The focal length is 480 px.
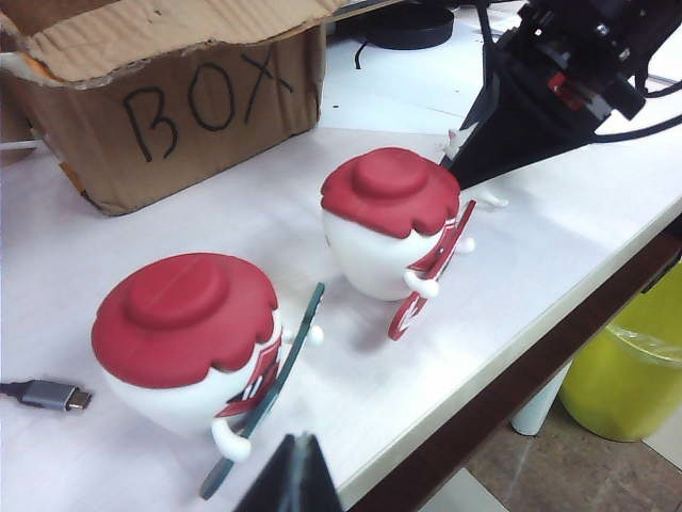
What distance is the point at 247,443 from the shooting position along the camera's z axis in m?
0.177

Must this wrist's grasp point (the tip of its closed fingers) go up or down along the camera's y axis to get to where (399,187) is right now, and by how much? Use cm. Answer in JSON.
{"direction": "up", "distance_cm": 6.9}

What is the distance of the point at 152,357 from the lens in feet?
0.518

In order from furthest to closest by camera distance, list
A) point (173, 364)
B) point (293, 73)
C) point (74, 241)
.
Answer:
point (293, 73), point (74, 241), point (173, 364)

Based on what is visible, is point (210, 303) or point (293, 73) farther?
point (293, 73)

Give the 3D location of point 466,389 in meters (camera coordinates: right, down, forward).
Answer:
(0.054, 0.062, 0.226)

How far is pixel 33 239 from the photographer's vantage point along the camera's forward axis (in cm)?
31.2

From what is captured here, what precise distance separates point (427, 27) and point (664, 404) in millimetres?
746

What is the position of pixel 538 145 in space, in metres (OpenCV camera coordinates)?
(0.098, -0.058, 0.253)

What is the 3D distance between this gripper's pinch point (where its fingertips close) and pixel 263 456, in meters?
0.117

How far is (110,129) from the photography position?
28.6cm

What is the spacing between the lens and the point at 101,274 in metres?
0.285

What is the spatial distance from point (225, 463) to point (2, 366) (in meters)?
0.139

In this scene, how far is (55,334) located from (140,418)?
0.077 metres

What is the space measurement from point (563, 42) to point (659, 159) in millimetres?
169

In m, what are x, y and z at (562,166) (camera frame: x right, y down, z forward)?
(0.150, -0.064, 0.344)

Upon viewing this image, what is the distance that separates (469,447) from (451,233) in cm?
13.0

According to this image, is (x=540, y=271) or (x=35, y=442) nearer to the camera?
(x=35, y=442)

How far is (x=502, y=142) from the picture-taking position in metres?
0.259

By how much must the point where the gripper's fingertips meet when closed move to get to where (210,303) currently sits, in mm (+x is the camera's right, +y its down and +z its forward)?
(-38, -22, 69)

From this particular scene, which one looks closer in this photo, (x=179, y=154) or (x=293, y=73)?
(x=179, y=154)

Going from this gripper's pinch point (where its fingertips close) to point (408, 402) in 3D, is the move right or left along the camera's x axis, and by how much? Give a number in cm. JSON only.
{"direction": "right", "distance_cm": 3.5}

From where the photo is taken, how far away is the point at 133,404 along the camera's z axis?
0.548ft

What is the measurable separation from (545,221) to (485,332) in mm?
100

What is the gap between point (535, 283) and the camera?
26.4 centimetres

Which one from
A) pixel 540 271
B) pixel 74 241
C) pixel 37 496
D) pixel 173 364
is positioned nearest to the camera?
pixel 173 364

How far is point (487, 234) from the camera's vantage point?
0.295 m
